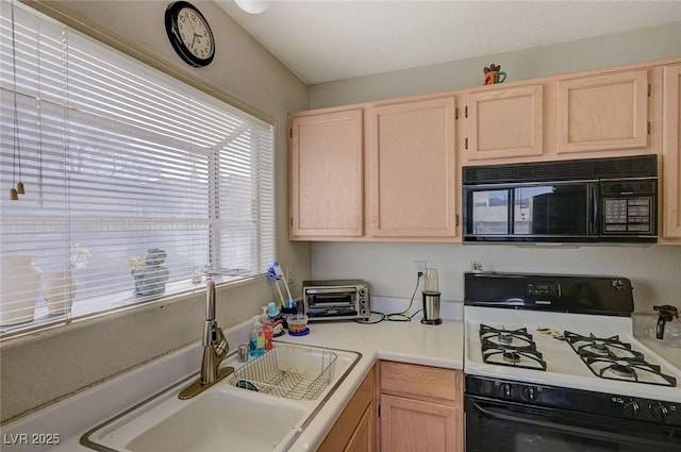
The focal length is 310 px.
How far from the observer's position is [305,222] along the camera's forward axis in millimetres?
2016

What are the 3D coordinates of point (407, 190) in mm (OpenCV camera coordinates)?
(379, -200, 1793)

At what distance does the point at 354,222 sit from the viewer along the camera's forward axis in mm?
1893

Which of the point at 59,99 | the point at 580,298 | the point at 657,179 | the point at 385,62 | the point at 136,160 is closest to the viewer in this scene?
the point at 59,99

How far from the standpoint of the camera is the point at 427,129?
175 centimetres

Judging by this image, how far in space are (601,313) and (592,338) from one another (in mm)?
164

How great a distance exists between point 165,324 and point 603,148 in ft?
6.67

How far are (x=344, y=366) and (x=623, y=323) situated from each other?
1.46 meters

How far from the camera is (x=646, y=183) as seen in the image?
139cm

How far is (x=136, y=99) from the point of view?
1.10 m

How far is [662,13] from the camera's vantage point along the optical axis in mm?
1560

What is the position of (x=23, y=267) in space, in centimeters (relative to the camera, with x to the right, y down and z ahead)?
(-81, 11, 81)

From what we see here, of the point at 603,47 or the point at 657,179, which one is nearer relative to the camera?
the point at 657,179

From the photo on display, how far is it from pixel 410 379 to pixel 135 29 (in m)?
1.76

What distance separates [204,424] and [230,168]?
3.55 feet

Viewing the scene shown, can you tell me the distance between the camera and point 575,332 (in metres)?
1.67

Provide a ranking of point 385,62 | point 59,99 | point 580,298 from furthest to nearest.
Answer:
point 385,62 > point 580,298 > point 59,99

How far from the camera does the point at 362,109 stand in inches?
73.7

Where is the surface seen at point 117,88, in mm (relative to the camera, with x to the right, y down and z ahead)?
(-732, -451, 1034)

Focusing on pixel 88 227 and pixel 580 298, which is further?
pixel 580 298

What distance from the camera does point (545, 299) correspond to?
1.74m

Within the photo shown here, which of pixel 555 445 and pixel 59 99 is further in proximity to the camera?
pixel 555 445

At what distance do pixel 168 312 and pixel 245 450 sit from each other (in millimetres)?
555
